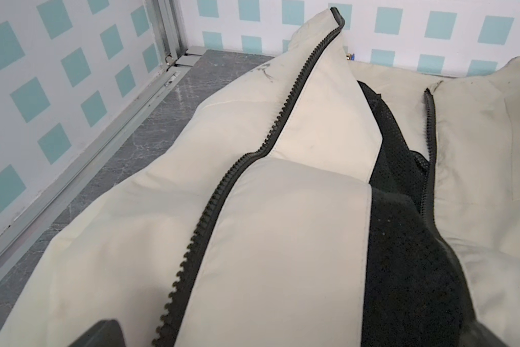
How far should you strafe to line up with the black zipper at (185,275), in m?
It comes to 0.034 m left.
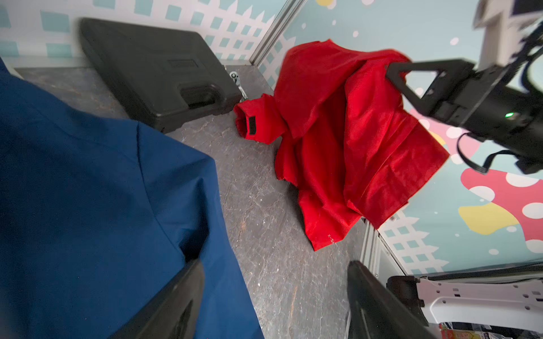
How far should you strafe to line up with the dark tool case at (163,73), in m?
It comes to 0.199 m left.
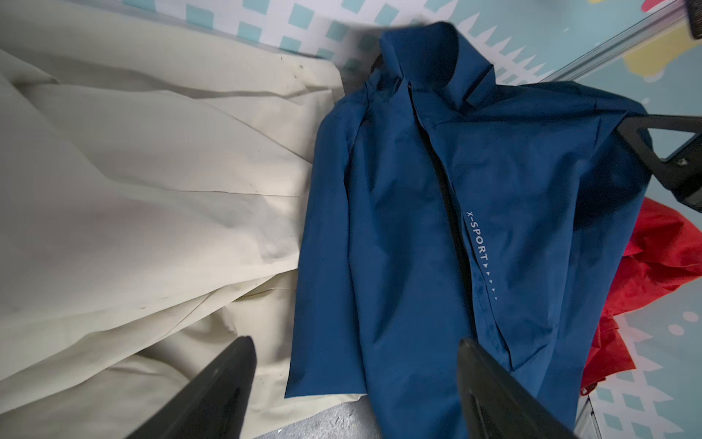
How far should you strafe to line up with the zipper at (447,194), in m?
It comes to 0.099 m right.
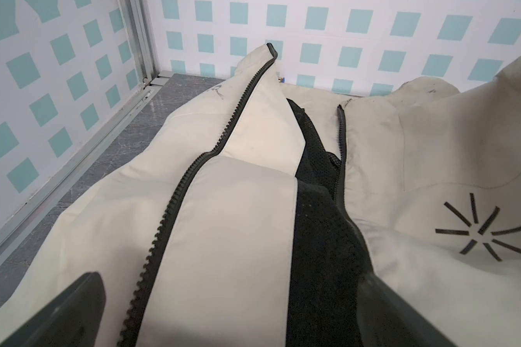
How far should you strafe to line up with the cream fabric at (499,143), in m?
It comes to 0.210 m right.
